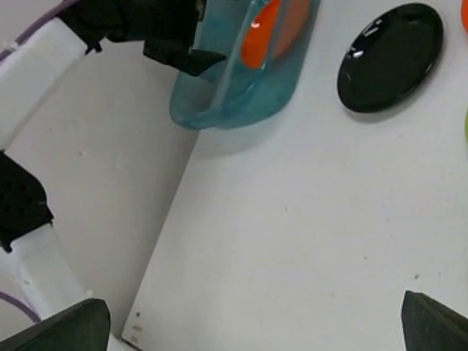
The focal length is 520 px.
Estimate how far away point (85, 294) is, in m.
0.577
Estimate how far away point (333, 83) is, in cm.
70.3
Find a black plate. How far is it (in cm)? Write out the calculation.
Pixel: (395, 51)
Edges: (344, 104), (436, 13)
Apparent size = √((436 − 344)² + (104 − 13)²) = 129 px
True size ≈ 14.8 cm
Distance = focal length × true size ÷ apparent size = 520 × 14.8 ÷ 129 = 59.7 cm
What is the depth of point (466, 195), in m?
0.499
